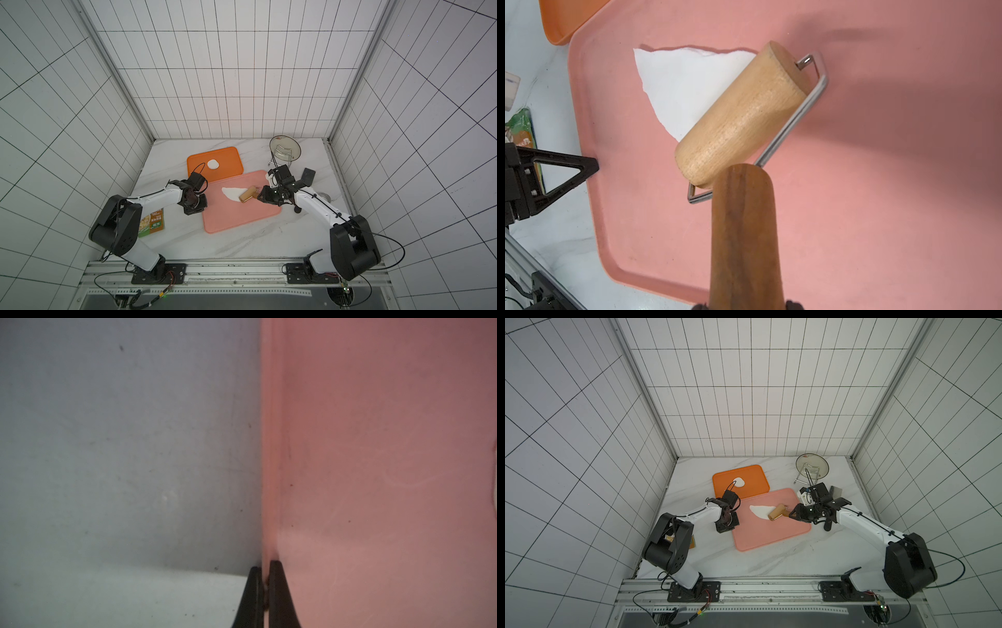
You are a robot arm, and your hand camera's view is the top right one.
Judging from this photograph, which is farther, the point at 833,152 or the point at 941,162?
the point at 833,152

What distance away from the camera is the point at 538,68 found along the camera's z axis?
1.257 ft

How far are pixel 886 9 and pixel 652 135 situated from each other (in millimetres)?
206

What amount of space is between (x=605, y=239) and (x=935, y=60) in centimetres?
35.7

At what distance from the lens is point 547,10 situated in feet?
1.10

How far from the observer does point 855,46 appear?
15.1cm

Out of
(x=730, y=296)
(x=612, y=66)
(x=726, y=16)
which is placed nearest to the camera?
(x=730, y=296)

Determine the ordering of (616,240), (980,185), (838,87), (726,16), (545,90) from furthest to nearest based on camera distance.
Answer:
1. (545,90)
2. (616,240)
3. (726,16)
4. (838,87)
5. (980,185)

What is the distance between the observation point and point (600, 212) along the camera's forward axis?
31.5 cm

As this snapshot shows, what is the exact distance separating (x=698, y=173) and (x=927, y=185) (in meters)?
0.13

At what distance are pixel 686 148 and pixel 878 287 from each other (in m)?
0.14

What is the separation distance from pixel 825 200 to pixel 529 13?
1.596 feet

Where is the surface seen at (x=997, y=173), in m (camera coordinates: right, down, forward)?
(0.113, 0.008, 0.123)

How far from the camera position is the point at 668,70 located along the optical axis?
0.23 m

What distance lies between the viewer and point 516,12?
1.358ft

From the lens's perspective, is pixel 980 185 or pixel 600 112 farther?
pixel 600 112

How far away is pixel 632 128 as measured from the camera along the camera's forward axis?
0.27 meters

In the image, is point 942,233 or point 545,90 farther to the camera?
point 545,90

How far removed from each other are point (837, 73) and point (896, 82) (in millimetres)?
32

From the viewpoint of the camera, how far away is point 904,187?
0.14 m

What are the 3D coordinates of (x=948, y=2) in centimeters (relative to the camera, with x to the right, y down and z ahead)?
(9.2, -6.7, 12.9)

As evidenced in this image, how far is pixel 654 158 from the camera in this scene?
25.3 cm

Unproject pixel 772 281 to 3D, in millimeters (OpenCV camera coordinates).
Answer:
(5, 35, 76)
